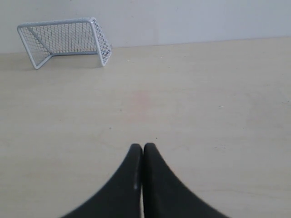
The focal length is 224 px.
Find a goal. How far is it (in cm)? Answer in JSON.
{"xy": [64, 41], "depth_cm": 65.0}
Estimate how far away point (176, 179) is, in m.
0.083
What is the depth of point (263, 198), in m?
0.265
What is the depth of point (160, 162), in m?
0.094
